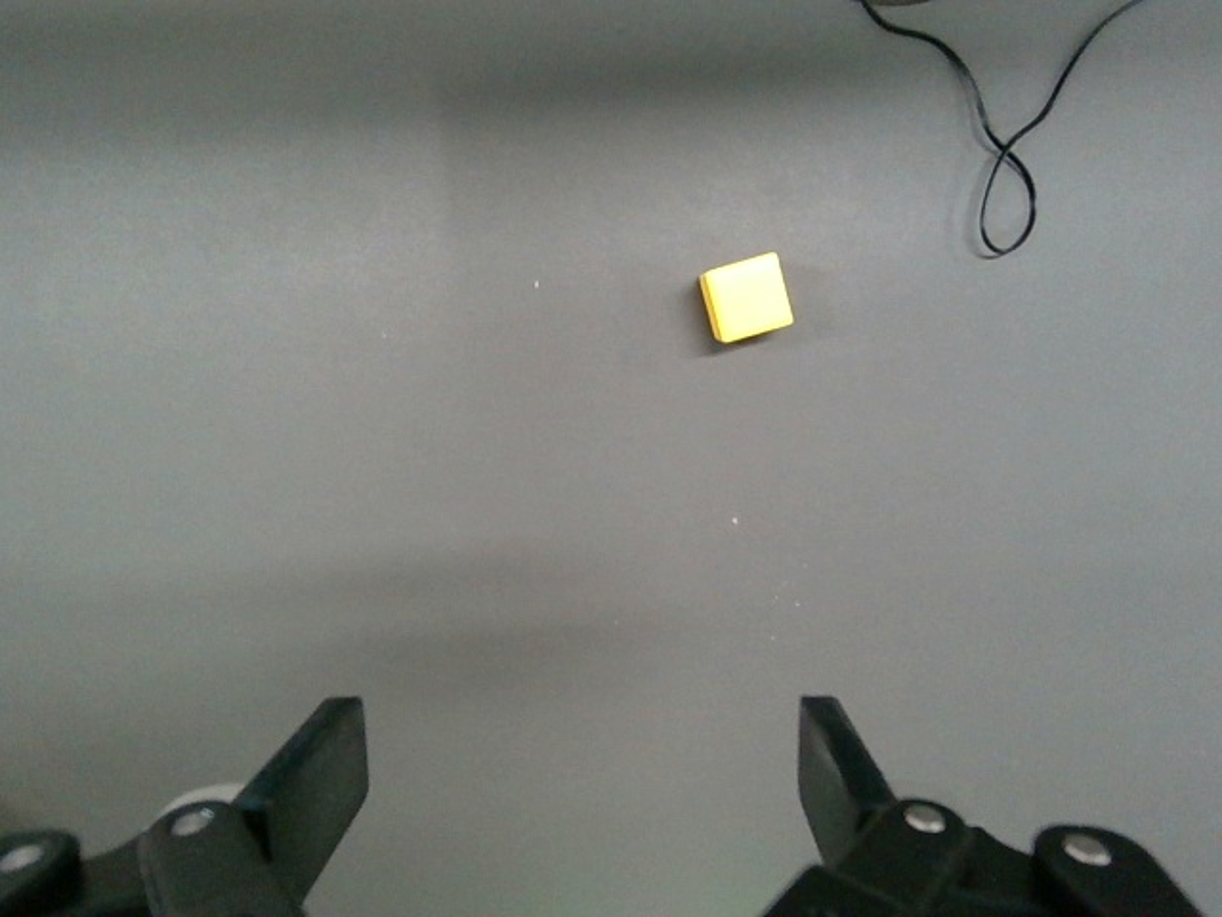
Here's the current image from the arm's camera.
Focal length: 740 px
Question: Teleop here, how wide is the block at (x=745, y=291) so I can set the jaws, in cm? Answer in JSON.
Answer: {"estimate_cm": 5.5}

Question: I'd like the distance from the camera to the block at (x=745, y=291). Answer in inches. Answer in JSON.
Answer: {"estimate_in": 19.6}

